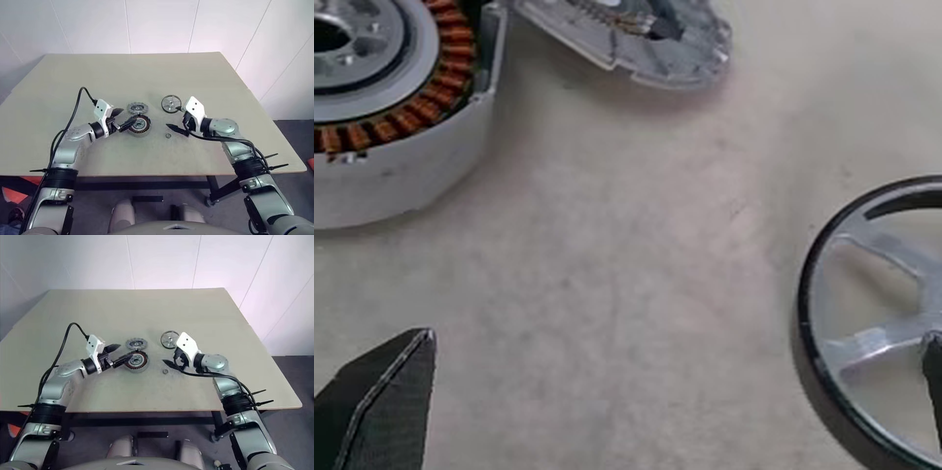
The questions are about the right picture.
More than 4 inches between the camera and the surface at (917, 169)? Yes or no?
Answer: Yes
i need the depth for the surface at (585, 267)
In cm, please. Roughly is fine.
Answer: Approximately 18 centimeters.
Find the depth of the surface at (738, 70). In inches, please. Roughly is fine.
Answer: About 9 inches from the camera.
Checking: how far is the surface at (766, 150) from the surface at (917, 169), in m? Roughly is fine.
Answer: It's about 0.05 meters.
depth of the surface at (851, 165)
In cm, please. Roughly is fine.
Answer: Approximately 22 centimeters.
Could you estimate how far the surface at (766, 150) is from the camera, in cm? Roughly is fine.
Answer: 22 centimeters, roughly.
